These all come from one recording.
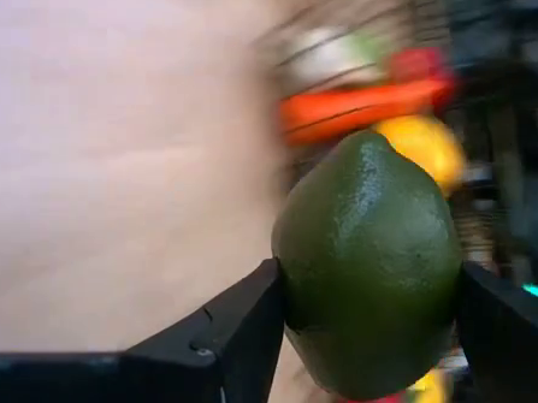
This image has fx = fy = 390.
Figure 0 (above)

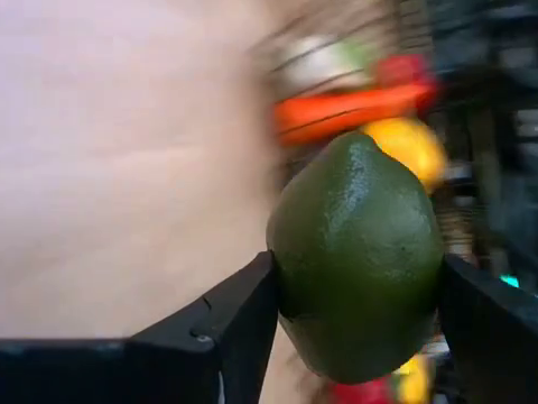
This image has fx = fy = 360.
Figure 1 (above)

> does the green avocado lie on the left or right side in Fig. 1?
Right.
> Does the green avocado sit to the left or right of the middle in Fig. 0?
Right.
